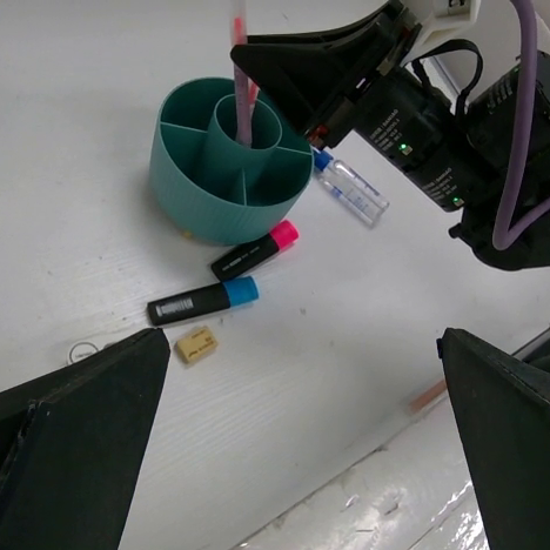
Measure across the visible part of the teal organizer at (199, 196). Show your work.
True span ≈ 14.9 cm
Edges: (166, 99), (277, 223)
Apparent span = √((277 - 166)² + (223 - 99)²) = 166 px
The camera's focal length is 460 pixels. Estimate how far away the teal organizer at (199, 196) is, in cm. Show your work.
Distance from the camera = focal length · true span / apparent span = 460 · 14.9 / 166 = 41.3 cm
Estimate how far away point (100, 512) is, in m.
0.106
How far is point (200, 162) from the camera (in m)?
0.431
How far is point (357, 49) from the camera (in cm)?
29.2
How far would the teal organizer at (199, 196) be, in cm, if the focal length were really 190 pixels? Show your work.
Distance from the camera = focal length · true span / apparent span = 190 · 14.9 / 166 = 17.1 cm
